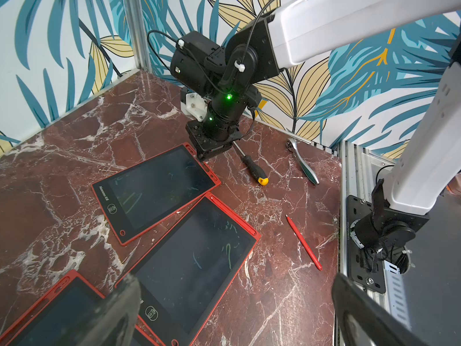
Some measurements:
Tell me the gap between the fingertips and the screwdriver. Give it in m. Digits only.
0.374
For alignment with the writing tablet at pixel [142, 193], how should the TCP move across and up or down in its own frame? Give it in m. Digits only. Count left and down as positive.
[0.191, 0.130]
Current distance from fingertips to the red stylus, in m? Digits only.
0.354
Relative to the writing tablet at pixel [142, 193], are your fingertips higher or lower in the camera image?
lower
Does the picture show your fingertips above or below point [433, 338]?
above
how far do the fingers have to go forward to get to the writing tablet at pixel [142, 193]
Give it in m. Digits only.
0.276
